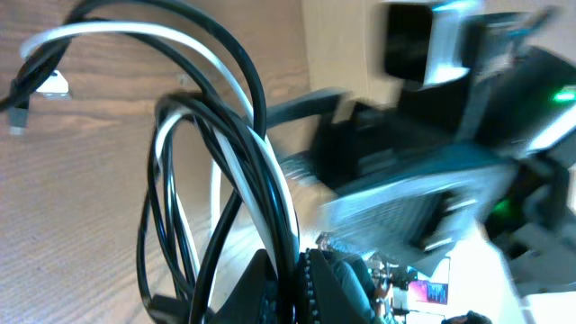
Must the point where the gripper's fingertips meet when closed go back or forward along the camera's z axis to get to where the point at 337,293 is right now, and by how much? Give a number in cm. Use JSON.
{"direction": "back", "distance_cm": 3.0}

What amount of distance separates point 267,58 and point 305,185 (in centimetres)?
36.7

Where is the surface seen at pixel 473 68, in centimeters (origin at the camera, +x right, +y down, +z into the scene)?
(9.7, -4.9, 15.3)

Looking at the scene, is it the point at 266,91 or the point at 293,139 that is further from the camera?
the point at 293,139

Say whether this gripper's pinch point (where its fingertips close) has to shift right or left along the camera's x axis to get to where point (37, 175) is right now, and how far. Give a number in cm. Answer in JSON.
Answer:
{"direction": "left", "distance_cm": 20.9}

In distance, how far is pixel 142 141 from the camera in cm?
33.5

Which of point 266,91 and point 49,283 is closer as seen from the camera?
point 49,283

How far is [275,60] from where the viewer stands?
66.6 centimetres

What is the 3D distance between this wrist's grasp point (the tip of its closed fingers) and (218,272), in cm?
40.3

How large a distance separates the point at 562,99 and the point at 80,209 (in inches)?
15.12

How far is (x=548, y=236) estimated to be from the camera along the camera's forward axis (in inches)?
7.63

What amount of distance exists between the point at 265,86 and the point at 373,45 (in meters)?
0.354

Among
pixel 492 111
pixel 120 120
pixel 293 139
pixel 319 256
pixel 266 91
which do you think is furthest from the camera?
pixel 293 139

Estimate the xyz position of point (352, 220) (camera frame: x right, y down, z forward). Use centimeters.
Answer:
(2.4, 2.2, 11.1)

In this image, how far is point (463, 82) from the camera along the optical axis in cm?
15.9

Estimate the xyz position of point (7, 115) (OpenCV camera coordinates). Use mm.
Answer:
(-217, -36, 222)

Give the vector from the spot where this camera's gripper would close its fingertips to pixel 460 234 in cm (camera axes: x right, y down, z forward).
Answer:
(8.1, 0.0, 4.2)

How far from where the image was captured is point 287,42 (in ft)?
2.388

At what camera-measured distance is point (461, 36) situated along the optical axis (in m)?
0.151

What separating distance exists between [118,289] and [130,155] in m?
0.142

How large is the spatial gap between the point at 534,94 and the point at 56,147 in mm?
363

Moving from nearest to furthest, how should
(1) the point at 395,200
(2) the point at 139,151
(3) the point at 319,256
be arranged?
1. (3) the point at 319,256
2. (1) the point at 395,200
3. (2) the point at 139,151

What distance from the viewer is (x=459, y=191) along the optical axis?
127mm

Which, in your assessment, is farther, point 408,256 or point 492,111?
point 492,111

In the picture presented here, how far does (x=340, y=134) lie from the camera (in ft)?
0.621

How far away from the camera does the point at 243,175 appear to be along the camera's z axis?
0.295ft

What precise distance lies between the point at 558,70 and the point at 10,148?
1.269 feet
